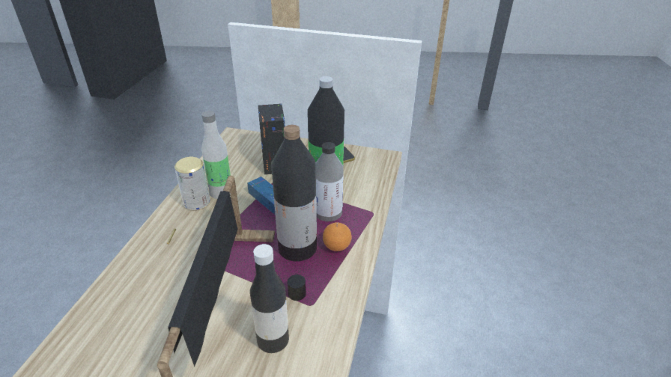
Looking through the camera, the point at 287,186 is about 36.3 inches away.
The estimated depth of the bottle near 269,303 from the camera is 30.7 inches.
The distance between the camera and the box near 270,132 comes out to 48.4 inches.
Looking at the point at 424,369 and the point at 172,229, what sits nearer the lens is the point at 172,229.
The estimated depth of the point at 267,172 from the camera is 51.3 inches.
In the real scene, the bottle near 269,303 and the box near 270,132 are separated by 22.2 inches, point to point.
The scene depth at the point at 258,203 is 47.5 inches.
